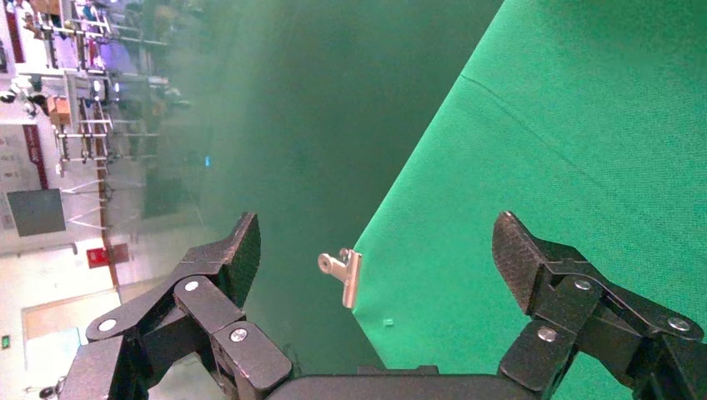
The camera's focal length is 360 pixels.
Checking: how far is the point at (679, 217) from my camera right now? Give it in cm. 20.4cm
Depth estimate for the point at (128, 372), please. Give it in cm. 8.5cm
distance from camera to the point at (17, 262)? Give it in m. 3.475m
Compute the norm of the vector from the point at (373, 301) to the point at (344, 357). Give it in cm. 15.6cm
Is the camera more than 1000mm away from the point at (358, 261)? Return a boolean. false
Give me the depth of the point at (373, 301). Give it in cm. 42.4cm
